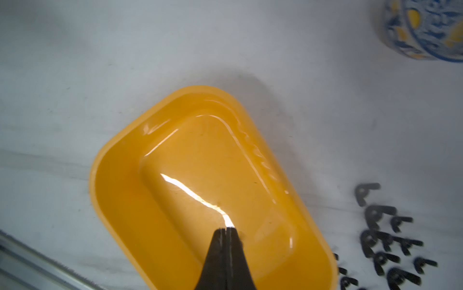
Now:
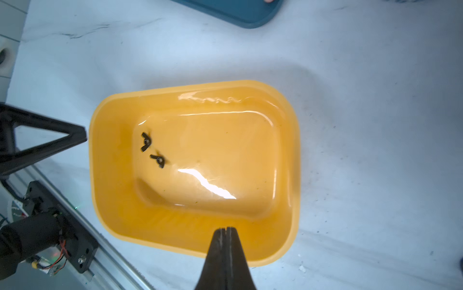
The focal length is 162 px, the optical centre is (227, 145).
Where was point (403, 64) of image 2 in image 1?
[322, 33]
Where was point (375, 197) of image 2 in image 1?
[304, 146]
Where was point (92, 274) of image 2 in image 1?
out of view
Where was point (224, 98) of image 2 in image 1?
moved
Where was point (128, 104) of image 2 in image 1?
moved
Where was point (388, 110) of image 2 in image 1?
[312, 71]
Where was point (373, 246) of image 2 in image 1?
[302, 188]
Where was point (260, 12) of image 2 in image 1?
out of view
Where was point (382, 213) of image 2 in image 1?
[309, 159]
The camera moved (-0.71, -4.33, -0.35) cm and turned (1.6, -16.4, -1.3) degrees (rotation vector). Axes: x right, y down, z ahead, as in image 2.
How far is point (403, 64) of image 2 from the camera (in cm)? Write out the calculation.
Match in image 1: (322, 33)
Lens distortion: small, but non-square pixels can throw off triangulation
Estimated depth ≈ 16.5 cm
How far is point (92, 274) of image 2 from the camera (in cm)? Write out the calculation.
Match in image 1: out of view, so can't triangulate
Estimated depth ≈ 30.7 cm
